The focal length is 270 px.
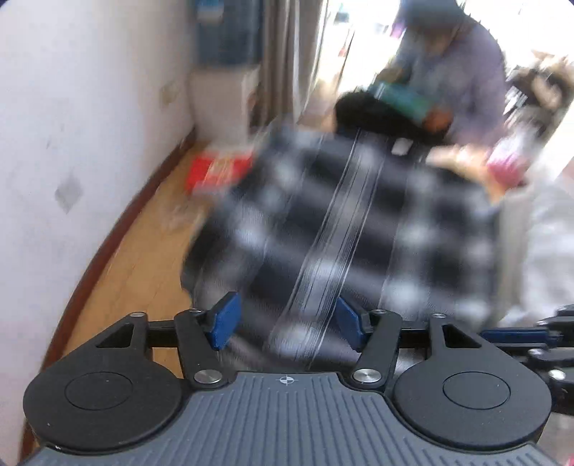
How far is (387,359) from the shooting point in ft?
0.218

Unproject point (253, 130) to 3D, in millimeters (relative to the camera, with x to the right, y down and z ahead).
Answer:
(-144, -437, 1052)

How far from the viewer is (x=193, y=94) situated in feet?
2.797

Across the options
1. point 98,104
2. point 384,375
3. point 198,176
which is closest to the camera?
point 384,375

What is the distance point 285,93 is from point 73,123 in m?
0.764

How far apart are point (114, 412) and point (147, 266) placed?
86.8 centimetres

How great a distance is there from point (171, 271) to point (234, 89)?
25.34 inches

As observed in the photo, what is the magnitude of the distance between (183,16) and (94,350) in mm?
1050

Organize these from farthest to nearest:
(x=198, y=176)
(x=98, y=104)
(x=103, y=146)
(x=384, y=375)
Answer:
(x=198, y=176) → (x=103, y=146) → (x=98, y=104) → (x=384, y=375)

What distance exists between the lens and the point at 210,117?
92.2 cm

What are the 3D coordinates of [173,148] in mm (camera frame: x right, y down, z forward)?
(-459, -352, 972)

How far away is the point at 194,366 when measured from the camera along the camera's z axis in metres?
0.064

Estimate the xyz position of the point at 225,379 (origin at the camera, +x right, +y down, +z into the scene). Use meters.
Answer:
(-0.016, 0.037, 0.060)

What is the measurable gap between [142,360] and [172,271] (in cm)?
81.1

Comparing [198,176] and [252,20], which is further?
[198,176]

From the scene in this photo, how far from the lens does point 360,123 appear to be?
64.2 centimetres

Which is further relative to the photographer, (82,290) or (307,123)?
(307,123)

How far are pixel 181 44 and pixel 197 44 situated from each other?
8.7cm

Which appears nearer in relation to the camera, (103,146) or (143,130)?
(103,146)

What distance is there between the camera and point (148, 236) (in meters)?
0.861

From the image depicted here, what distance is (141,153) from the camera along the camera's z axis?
0.807 m

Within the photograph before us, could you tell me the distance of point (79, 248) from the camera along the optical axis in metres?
0.646

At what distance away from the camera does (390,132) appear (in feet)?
2.038
